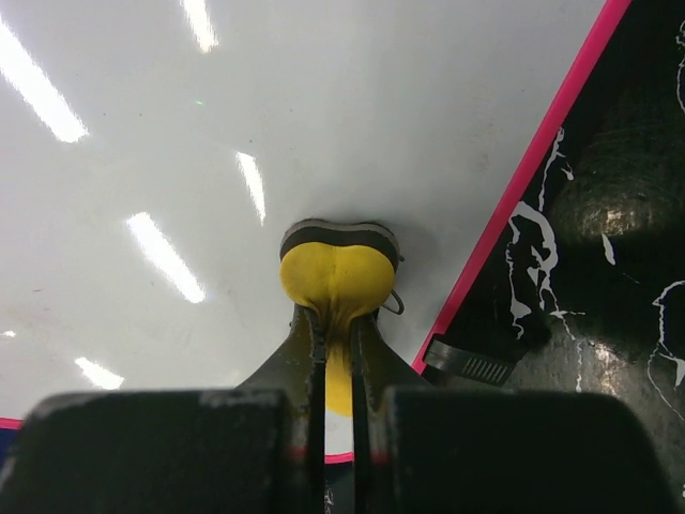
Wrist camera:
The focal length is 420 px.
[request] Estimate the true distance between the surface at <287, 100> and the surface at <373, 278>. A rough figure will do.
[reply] Around 0.06m, point to point.
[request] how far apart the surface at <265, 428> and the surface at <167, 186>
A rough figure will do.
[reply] Around 0.11m.
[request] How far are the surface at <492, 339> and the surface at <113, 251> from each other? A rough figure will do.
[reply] Approximately 0.14m.
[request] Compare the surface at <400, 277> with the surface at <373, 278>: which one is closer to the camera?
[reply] the surface at <373, 278>
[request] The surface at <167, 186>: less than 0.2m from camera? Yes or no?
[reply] yes
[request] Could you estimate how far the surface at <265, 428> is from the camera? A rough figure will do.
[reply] Close to 0.03m.
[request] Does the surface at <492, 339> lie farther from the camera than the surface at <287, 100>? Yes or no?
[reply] yes
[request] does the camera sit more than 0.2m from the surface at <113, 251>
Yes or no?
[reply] no
